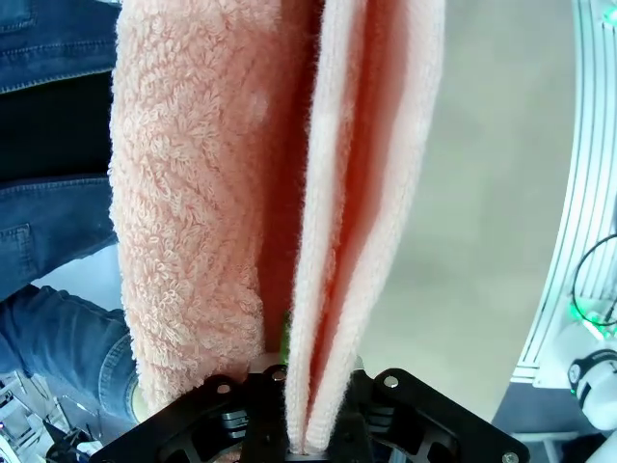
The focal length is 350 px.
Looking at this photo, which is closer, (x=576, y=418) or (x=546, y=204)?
(x=546, y=204)

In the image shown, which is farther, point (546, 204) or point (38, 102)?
point (546, 204)

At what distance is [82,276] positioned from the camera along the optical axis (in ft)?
6.574

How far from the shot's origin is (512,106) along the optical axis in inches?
16.75

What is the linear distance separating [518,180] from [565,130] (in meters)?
0.115

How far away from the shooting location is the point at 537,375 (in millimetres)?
658

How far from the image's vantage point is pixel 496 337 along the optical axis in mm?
523

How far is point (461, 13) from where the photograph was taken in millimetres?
405

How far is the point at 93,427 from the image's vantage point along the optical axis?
2483 mm

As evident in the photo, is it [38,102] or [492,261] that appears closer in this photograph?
[38,102]

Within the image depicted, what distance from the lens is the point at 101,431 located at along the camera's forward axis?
2.462 meters

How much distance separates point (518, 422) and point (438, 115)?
1.982 m

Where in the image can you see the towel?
[281,211]

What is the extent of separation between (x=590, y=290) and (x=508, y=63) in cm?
52.2

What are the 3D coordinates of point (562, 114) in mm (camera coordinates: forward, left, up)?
(403, -383, 184)

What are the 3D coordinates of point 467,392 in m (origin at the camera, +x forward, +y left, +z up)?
(0.565, -0.299, -0.291)

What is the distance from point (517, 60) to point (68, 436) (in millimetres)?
3592

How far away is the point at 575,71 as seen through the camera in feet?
1.235
